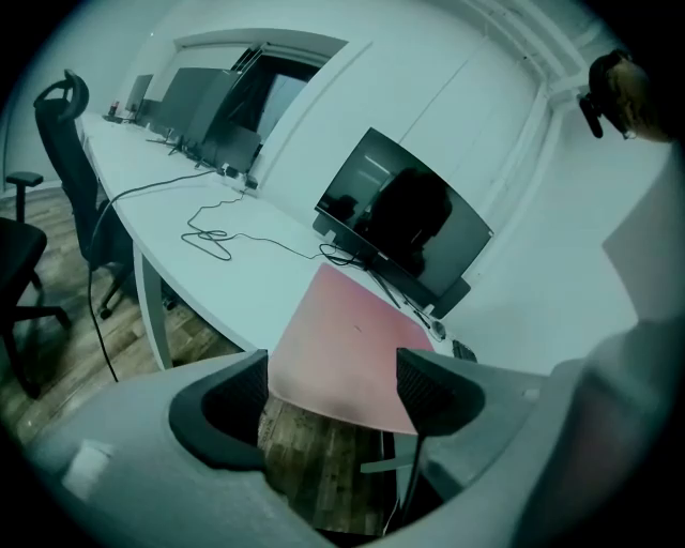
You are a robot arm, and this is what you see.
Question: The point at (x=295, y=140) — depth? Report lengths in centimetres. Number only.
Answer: 66.6

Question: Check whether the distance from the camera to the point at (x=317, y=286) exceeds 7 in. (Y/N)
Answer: Y.

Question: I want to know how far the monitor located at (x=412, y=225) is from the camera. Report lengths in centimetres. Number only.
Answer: 54.4

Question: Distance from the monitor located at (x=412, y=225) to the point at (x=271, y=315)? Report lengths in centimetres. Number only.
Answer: 53.7

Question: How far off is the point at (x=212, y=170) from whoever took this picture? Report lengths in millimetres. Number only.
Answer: 581

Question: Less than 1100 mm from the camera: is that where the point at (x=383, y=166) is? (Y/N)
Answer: Y.

